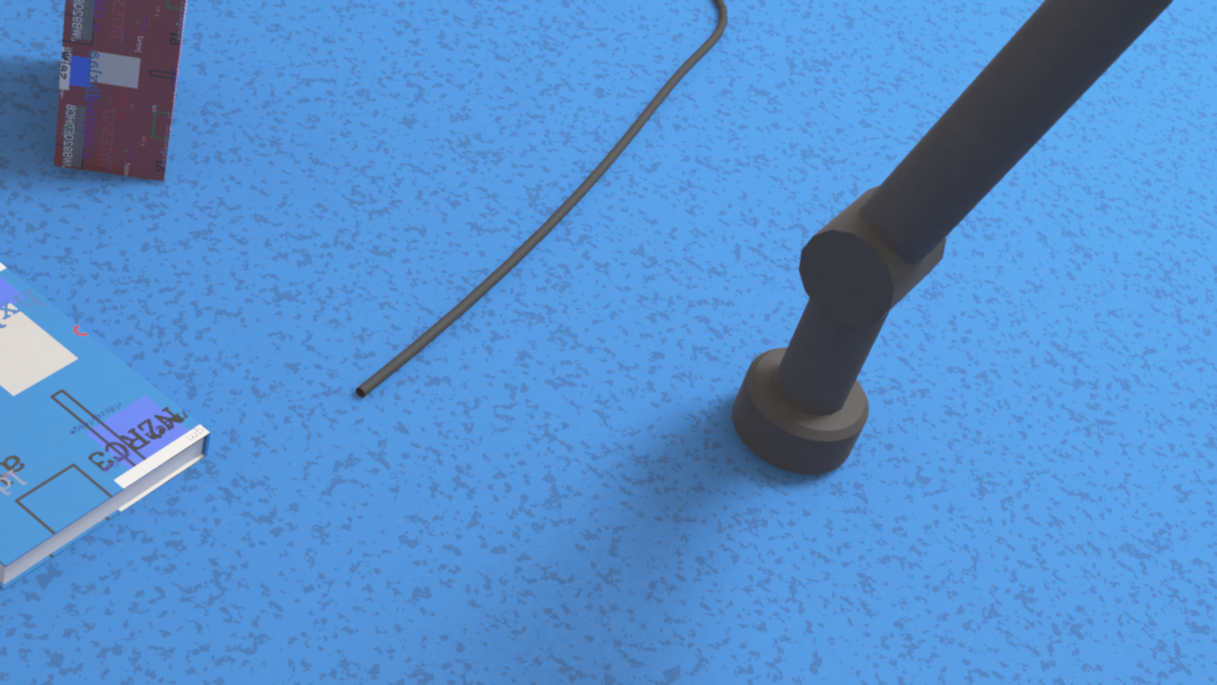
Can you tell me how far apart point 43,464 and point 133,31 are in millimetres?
247

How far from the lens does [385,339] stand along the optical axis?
1013 mm

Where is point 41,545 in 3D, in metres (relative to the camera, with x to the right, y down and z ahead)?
(-0.255, 0.091, 0.848)

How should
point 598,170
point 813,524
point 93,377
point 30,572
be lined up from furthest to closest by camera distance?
point 598,170
point 813,524
point 93,377
point 30,572

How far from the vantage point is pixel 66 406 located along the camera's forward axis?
0.901 metres

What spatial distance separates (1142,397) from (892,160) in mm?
233

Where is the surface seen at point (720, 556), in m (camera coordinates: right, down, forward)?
(0.057, 0.109, 0.963)

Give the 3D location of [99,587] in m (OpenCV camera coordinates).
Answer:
(-0.231, 0.111, 0.854)

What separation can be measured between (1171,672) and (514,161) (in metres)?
0.481

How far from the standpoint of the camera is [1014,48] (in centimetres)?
83.7

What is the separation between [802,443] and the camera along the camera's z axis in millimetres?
998

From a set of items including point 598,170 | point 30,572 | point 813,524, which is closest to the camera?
point 30,572

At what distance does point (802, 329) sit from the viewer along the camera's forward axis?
3.217ft

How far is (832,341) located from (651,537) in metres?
0.137

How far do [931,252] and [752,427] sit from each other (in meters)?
0.140

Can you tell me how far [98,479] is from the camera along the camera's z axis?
0.875 m

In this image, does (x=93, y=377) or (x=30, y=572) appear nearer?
(x=30, y=572)

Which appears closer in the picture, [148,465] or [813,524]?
[148,465]

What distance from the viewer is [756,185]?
1.195 metres

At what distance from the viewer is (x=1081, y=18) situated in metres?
0.804

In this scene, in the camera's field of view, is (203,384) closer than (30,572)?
No

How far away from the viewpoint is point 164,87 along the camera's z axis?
3.318 ft

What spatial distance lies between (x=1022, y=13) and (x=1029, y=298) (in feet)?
1.117
